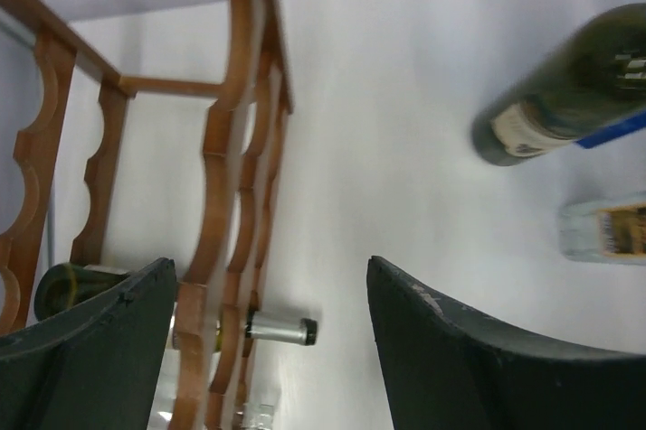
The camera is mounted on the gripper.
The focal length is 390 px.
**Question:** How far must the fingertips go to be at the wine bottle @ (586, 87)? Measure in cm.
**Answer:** Around 27.6 cm, I'd say.

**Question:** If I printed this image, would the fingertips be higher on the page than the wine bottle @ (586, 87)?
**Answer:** No.

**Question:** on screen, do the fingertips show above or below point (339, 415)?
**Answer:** The fingertips appear above point (339, 415) in the picture.

